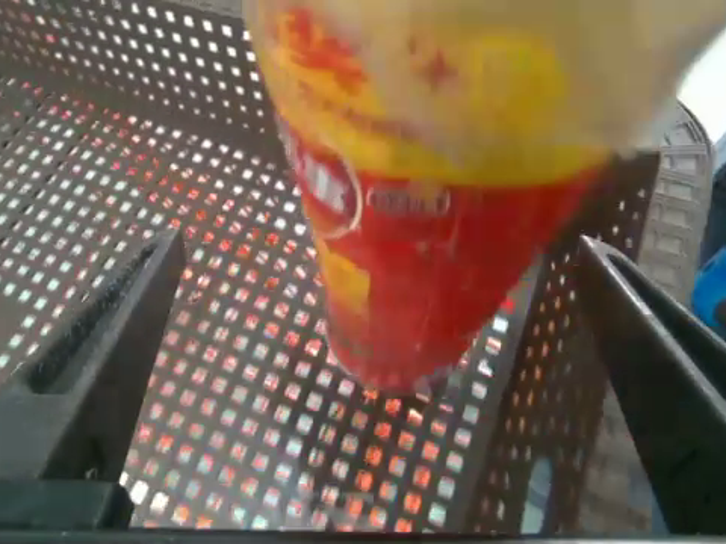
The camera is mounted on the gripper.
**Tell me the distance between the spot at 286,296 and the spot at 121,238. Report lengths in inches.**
I'd say 3.9 in.

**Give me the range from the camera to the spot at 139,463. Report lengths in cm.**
Roughly 21.3 cm from the viewpoint.

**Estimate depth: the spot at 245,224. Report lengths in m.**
The camera is 0.262 m from the spot at 245,224.

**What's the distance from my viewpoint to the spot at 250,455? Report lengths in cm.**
Its depth is about 21.3 cm.

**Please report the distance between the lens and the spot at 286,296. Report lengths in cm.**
That's 24.3 cm.

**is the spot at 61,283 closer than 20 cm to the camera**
No.

